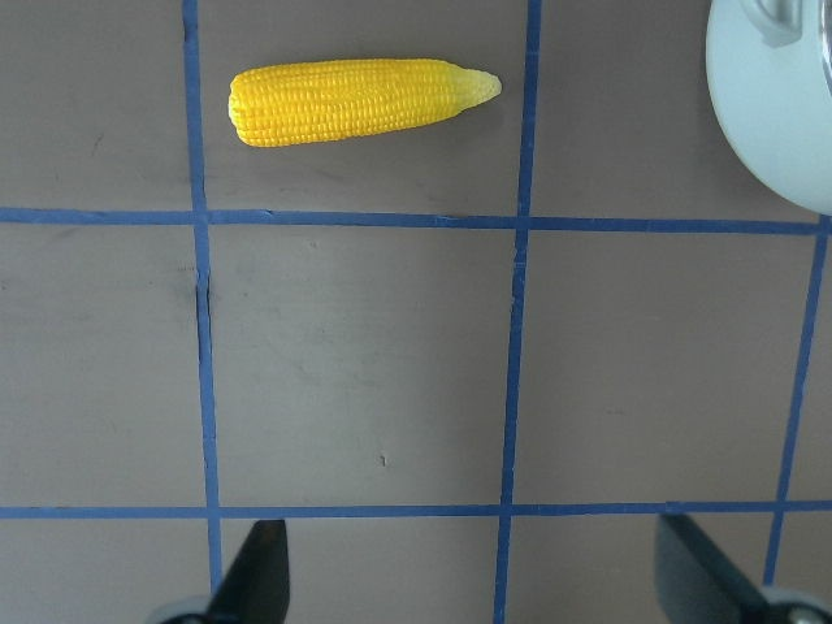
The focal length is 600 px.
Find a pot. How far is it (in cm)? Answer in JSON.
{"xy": [767, 46], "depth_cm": 34.4}
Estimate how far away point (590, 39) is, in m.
0.43
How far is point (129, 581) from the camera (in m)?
0.50
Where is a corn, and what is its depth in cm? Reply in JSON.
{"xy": [330, 100], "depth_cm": 39.0}
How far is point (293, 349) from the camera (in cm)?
46.5
